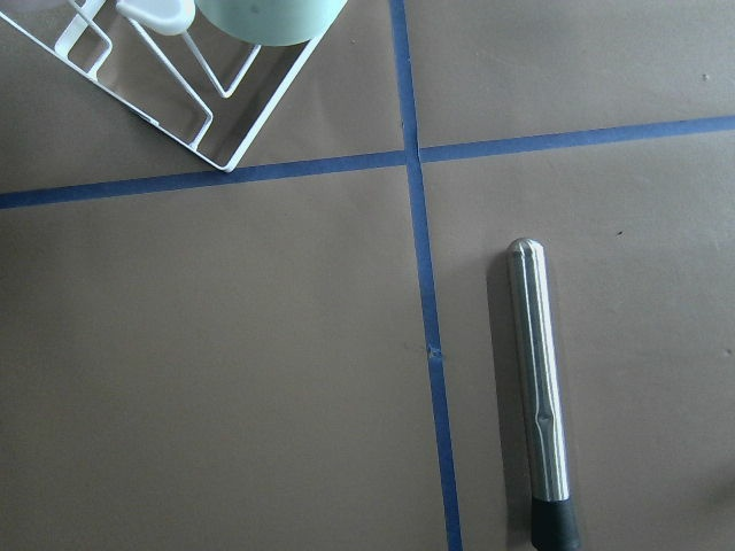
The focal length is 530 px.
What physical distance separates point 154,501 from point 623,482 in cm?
32.2

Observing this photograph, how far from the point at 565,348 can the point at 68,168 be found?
352 mm

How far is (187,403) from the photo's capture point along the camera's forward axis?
0.36m

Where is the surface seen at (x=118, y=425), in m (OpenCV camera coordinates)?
(-0.166, 0.098, 0.356)

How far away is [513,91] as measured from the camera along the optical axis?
0.36 metres

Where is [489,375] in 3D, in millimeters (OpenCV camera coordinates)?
(83, 67, 365)

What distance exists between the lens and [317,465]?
0.36 m

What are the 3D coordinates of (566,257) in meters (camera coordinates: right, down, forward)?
(0.135, -0.014, 0.364)

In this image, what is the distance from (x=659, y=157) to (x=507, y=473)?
24.0 cm

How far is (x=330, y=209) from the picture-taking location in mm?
356

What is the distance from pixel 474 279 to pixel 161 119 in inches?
9.11

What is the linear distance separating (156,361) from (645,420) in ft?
1.11

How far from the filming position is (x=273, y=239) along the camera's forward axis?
0.35m

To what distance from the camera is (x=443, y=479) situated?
0.37m

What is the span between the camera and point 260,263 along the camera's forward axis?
1.166ft

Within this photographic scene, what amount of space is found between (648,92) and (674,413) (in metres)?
0.22

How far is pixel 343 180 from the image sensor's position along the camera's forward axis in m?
0.35

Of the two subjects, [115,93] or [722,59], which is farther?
[722,59]

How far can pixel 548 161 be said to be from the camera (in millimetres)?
360
